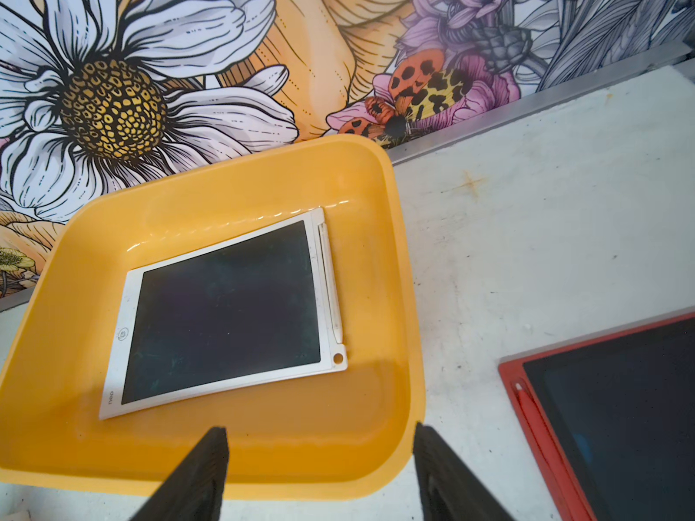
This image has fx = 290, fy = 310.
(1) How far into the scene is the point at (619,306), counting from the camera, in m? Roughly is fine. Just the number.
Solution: 0.23
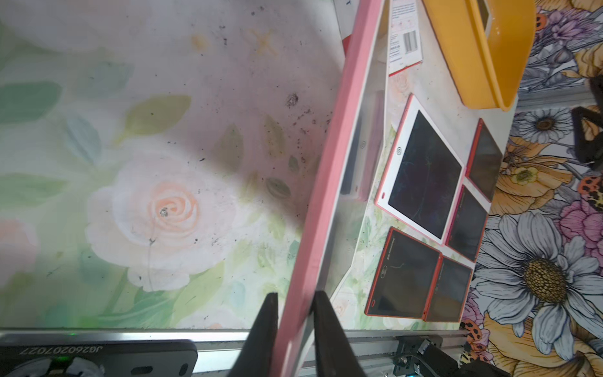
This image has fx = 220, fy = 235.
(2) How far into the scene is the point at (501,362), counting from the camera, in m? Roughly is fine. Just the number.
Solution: 0.62
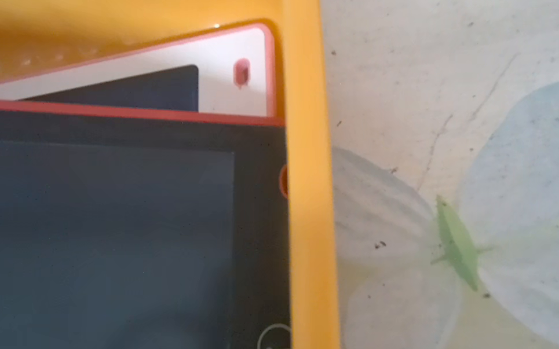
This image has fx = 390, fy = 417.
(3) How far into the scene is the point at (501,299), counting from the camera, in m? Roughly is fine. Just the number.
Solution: 0.12
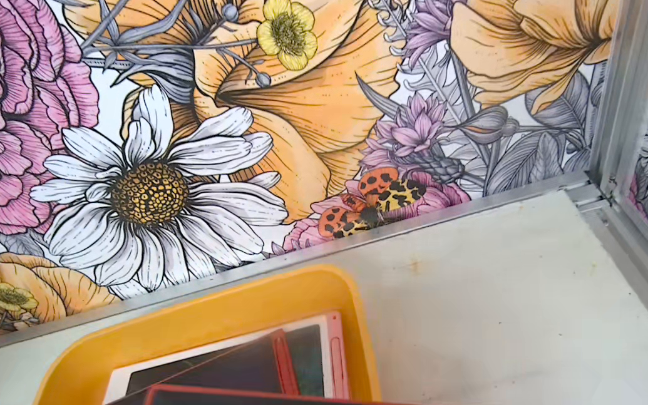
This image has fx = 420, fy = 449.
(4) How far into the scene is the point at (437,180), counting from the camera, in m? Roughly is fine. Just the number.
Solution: 0.56
